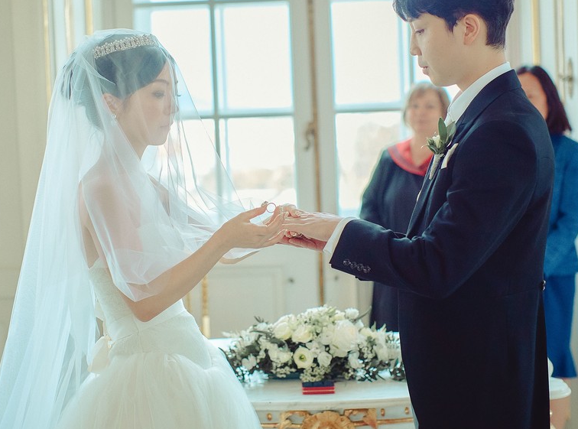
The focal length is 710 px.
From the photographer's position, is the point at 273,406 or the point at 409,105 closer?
the point at 273,406

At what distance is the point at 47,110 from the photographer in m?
3.26

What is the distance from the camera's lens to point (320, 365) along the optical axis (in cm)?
230

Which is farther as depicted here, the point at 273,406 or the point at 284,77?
the point at 284,77

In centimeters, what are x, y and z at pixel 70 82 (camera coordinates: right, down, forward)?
(-57, -34, 185)

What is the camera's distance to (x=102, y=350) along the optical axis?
6.26 ft

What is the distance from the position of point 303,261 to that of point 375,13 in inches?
53.9

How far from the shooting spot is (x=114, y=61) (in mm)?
1831

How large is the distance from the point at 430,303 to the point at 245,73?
8.11ft

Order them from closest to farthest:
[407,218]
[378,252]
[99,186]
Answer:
[378,252] < [99,186] < [407,218]

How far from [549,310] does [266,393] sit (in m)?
1.57

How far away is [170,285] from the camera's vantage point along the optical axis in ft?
5.75

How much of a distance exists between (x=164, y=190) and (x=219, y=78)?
1955mm

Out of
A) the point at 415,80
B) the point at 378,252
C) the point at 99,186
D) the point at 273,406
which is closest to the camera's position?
the point at 378,252

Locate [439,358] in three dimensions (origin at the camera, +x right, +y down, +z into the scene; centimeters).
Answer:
(33, 32, 157)

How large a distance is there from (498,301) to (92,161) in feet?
3.48

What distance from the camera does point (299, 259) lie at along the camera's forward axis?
378 cm

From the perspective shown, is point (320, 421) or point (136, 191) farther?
point (320, 421)

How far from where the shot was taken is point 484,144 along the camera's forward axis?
4.71 feet

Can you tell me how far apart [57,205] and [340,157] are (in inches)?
86.0

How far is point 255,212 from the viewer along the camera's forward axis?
1.82 metres

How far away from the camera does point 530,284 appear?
1529 millimetres

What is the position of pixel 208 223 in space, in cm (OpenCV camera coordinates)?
(-24, 3, 209)
